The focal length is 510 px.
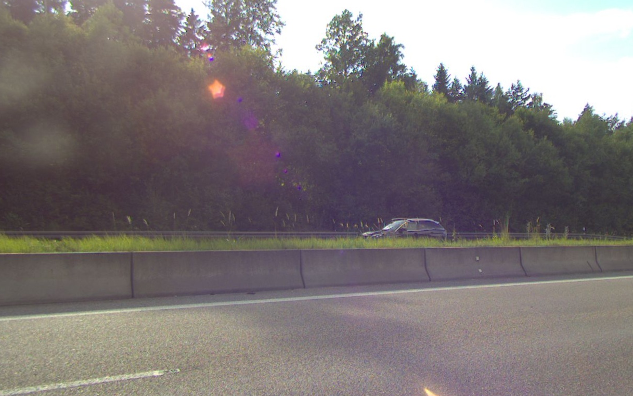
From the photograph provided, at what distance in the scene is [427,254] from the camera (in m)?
13.0

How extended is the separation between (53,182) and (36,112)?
394 centimetres

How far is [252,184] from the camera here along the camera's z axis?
3422cm

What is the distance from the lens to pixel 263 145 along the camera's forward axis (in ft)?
111

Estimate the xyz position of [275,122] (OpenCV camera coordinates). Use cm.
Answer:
(-272, -492, 3483)

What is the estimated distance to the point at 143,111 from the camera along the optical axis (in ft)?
97.1

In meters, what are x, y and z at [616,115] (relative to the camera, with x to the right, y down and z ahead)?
(42.34, -11.12, 72.39)

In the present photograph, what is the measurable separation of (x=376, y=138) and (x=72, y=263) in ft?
96.4

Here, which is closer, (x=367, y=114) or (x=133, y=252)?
(x=133, y=252)

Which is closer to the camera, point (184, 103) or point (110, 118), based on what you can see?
point (110, 118)

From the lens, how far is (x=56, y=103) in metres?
26.8

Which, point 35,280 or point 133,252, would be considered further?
point 133,252

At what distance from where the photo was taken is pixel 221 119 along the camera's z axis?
3506 centimetres

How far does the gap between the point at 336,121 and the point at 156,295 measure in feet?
97.1

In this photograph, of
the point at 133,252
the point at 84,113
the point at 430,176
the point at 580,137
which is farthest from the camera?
the point at 580,137

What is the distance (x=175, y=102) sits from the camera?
30834mm

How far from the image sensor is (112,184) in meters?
33.8

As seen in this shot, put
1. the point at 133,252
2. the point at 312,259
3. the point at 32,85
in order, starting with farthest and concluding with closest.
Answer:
the point at 32,85, the point at 312,259, the point at 133,252

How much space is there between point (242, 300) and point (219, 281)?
4.94ft

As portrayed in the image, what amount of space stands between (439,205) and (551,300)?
33.7 m

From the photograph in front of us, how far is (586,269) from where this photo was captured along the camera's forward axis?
1524 centimetres

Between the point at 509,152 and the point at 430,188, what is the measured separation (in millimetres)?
9995

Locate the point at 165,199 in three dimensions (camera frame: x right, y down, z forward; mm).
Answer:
(-9235, 82, 31441)
